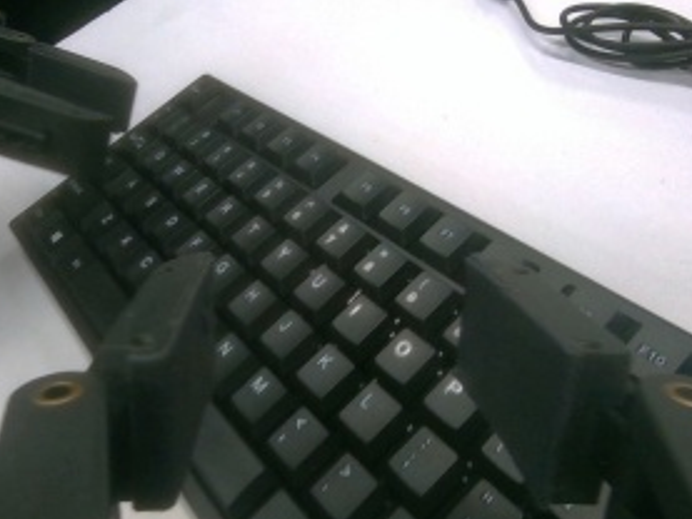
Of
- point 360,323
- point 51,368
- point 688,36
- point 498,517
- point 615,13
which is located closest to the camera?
point 498,517

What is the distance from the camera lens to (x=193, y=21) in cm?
36.6

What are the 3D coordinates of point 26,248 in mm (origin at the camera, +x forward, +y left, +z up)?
(233, 146, 5)

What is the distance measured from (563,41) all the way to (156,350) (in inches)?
10.44

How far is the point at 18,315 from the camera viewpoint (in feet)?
0.75

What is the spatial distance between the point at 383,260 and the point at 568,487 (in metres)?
0.11

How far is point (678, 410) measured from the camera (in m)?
0.07

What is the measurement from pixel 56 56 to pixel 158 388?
0.18 meters

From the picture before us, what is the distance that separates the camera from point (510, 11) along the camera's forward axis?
0.29m

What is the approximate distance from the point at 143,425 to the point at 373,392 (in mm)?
94

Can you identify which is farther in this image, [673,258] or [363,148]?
[363,148]

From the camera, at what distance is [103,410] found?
0.201 feet

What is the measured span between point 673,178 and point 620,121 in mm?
36

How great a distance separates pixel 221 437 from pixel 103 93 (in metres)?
0.14

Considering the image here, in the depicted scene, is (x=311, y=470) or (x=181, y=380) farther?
(x=311, y=470)

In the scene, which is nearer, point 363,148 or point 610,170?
point 610,170

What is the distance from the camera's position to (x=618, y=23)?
0.25m

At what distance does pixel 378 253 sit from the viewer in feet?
0.60

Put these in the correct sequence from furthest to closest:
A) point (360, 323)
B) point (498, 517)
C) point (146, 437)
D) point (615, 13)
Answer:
point (615, 13) > point (360, 323) > point (498, 517) > point (146, 437)

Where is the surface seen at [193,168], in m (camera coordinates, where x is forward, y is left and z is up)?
(0.232, 0.067, 0.040)

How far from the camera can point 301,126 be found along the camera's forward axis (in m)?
0.24

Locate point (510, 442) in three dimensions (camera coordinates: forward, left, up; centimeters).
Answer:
(8.9, -2.6, -2.9)

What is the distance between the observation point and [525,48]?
273 mm
